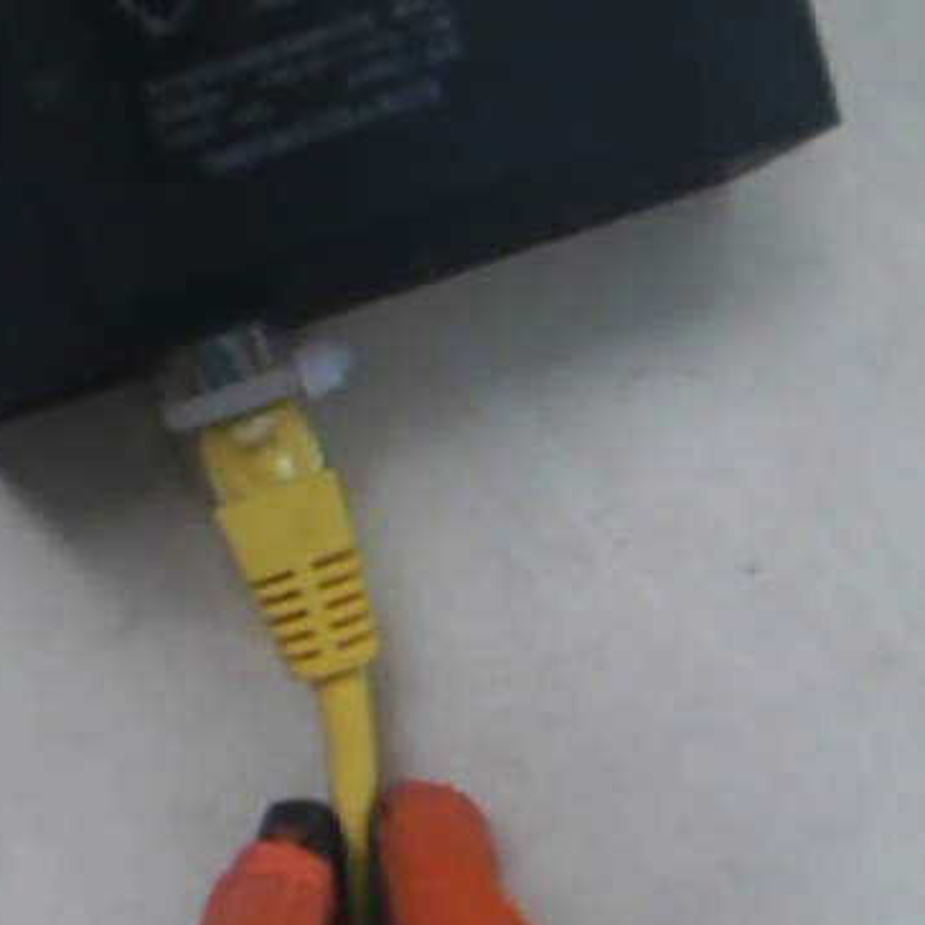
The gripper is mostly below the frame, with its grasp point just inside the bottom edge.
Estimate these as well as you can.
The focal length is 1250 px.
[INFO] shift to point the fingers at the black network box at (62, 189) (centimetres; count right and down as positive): [-2.3, -6.6]
